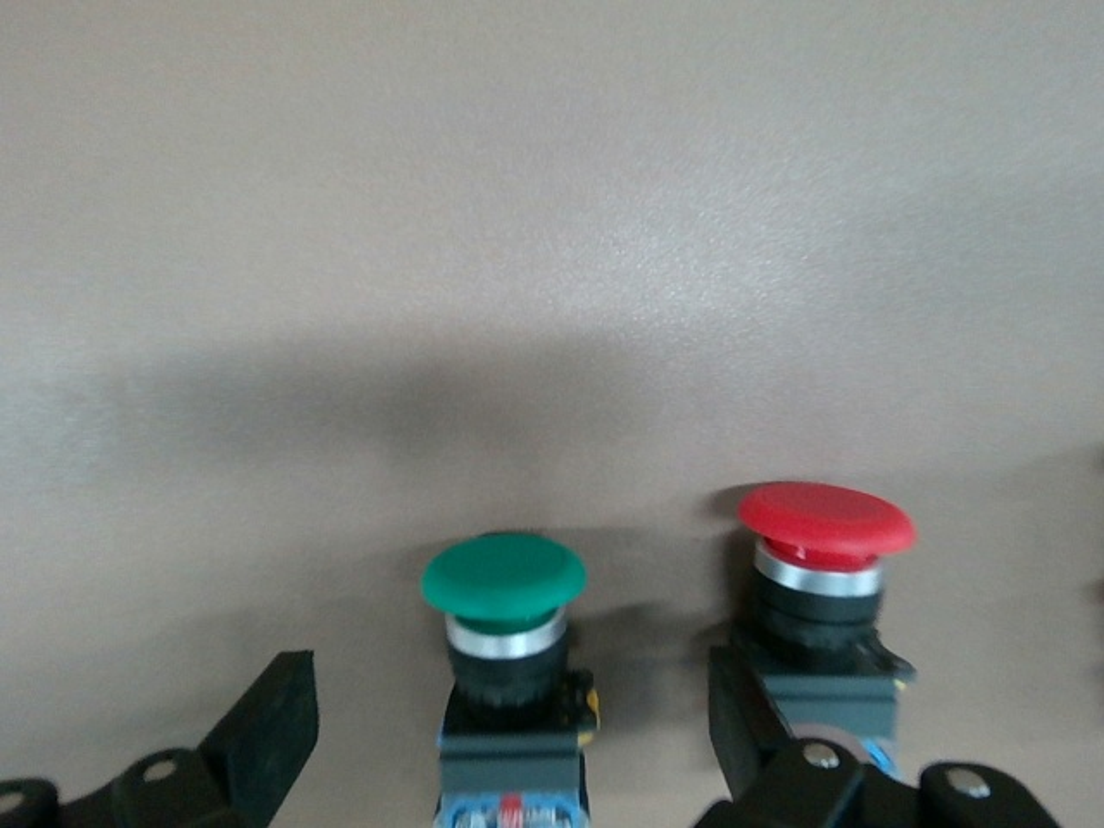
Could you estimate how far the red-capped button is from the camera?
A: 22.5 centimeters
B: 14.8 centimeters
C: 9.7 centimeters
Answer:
B
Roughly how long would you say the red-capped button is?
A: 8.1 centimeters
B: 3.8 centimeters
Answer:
B
